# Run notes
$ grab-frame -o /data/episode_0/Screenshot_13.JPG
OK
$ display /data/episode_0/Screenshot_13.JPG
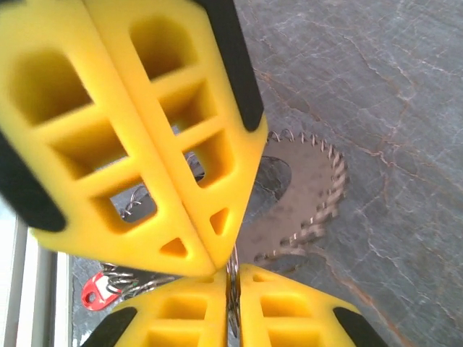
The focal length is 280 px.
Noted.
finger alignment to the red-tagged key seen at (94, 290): Left by 93 mm, down by 79 mm.
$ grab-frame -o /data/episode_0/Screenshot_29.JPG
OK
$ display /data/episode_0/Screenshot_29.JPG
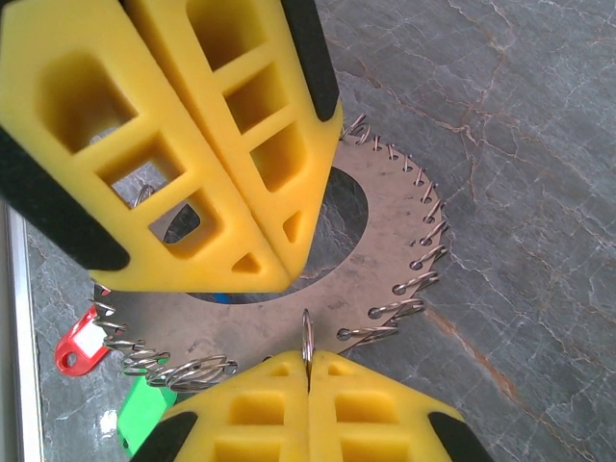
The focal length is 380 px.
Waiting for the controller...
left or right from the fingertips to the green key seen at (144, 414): Left.
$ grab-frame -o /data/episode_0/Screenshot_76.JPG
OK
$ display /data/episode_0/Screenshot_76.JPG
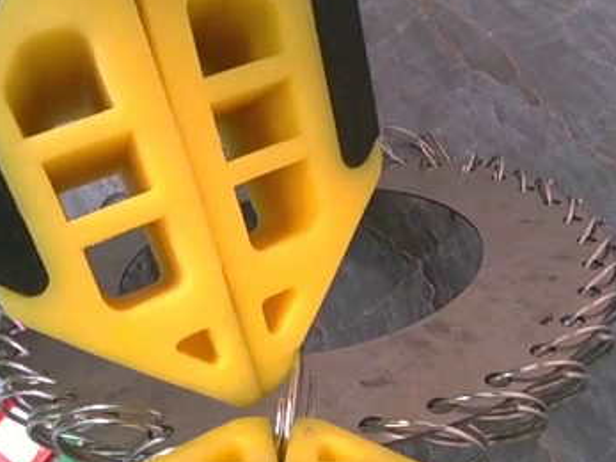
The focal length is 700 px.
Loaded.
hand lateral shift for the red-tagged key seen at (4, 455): Left by 76 mm.
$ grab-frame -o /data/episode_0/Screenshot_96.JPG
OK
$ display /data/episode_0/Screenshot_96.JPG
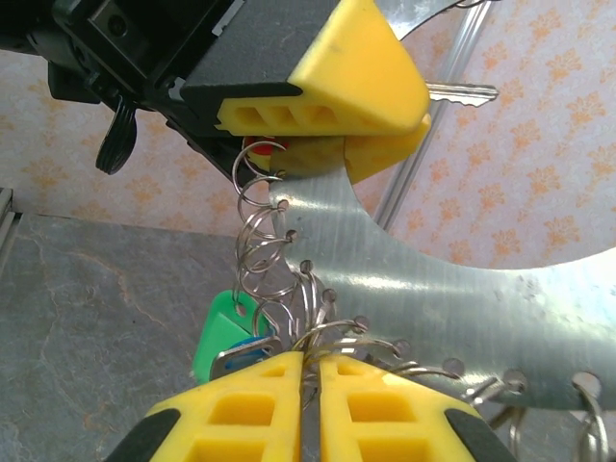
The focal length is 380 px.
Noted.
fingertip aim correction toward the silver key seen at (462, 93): Right by 46 mm, up by 59 mm.
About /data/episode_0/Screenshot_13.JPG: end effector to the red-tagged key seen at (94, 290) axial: 63 mm.
